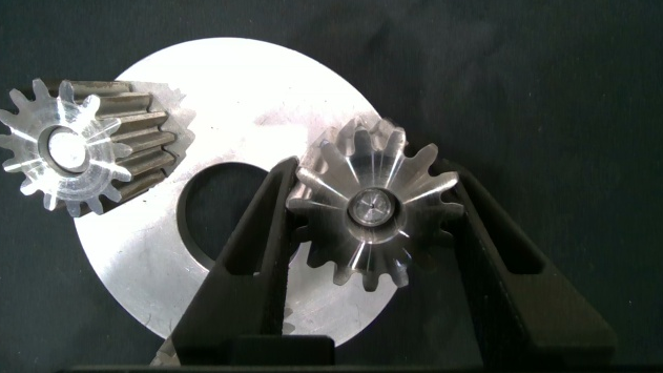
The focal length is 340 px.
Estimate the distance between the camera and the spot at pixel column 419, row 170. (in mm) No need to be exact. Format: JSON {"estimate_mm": 95}
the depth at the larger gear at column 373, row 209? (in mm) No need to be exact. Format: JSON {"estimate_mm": 94}
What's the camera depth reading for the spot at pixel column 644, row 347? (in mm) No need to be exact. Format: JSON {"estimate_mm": 147}
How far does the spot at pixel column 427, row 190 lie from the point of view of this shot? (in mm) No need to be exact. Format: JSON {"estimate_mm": 92}
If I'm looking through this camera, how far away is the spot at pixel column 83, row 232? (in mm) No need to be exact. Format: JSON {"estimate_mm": 138}
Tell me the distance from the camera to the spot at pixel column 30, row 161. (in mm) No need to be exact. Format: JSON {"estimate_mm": 101}
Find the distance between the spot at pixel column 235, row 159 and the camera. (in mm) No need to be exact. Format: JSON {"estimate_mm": 127}
